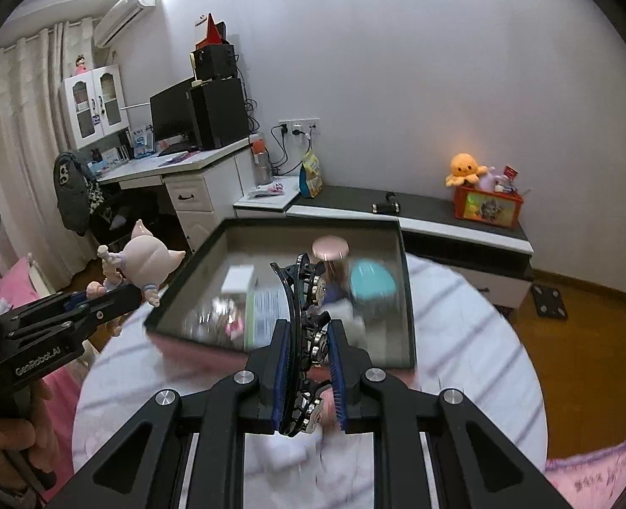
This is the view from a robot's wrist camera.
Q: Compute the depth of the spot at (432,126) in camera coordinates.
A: Around 104.7 centimeters
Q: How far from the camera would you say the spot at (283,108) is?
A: Around 126.7 centimeters
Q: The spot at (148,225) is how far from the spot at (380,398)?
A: Around 202.2 centimeters
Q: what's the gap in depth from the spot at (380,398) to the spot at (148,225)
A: Around 157.5 centimeters
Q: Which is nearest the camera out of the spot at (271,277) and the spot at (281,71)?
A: The spot at (271,277)
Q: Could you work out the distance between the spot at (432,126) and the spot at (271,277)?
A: Around 114.1 centimeters
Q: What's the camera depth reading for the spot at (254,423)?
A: Around 5.9 centimeters
